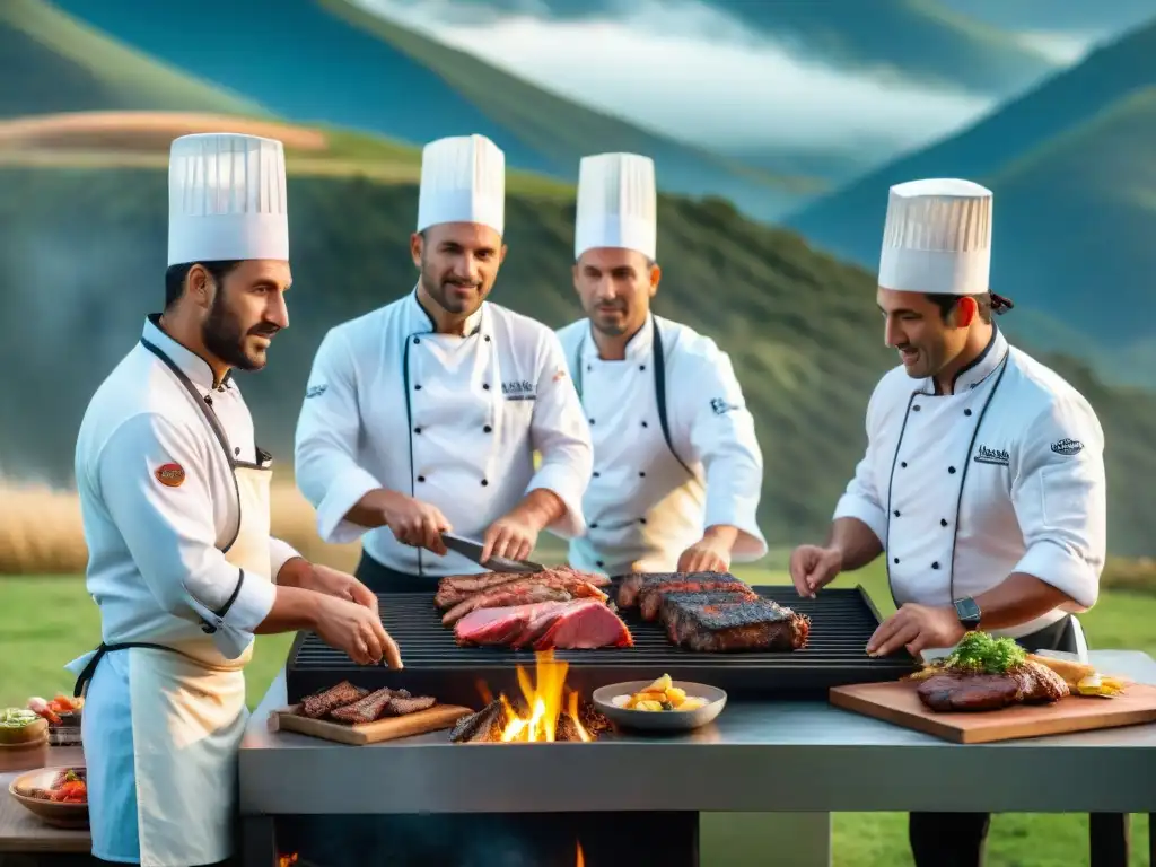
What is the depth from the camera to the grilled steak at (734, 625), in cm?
333.8
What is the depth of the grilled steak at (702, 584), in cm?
368.7
